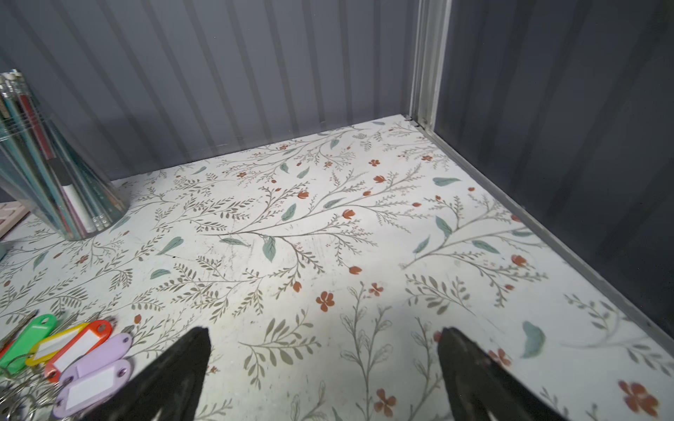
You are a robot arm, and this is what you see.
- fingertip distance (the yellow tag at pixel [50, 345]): 28.7 cm
